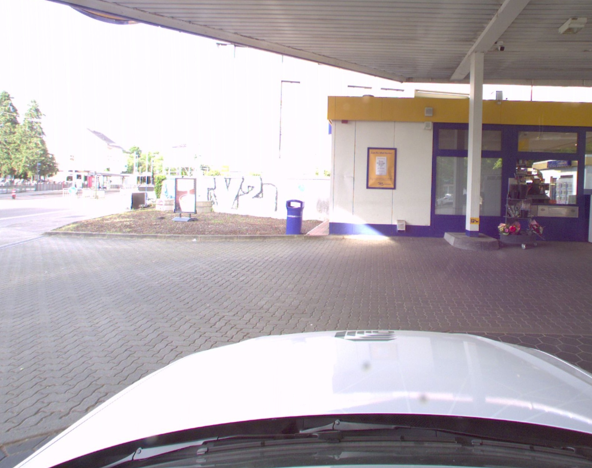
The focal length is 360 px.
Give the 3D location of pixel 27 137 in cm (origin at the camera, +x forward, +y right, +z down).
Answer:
(7182, -4593, -1725)

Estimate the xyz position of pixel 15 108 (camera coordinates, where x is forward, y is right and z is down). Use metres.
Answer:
(73.07, -49.13, -22.64)

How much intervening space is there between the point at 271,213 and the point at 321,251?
880 centimetres

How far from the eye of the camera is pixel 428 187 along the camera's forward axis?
8.81m

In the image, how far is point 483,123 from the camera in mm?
8285

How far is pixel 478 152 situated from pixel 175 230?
8664 millimetres

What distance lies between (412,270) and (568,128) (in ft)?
19.8

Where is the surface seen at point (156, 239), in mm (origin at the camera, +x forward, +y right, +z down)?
(10687, -3601, 101)

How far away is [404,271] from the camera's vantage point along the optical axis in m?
6.10

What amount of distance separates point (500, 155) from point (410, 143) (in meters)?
2.32

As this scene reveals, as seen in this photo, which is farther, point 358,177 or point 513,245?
point 358,177

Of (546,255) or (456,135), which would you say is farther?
(456,135)

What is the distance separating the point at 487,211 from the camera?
28.2ft

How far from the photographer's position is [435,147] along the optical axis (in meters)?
8.66

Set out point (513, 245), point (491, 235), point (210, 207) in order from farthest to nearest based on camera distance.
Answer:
point (210, 207)
point (491, 235)
point (513, 245)

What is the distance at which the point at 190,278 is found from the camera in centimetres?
635

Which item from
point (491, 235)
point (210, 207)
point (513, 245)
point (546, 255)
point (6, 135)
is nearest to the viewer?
point (546, 255)

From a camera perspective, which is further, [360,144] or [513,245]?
[360,144]

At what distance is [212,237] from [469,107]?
7.30 meters

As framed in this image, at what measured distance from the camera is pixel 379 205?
911 cm

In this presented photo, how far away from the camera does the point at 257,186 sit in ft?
55.8

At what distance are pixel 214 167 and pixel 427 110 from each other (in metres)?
34.1

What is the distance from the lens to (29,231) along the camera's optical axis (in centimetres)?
1406
